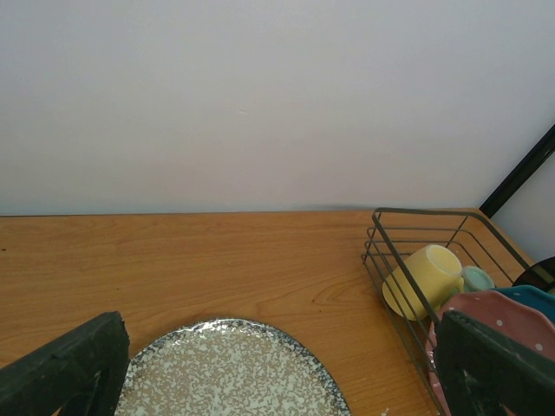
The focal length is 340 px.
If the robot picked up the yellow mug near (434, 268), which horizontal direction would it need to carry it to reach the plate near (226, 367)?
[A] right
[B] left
[B]
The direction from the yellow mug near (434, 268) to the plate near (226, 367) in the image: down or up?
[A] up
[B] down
[B]
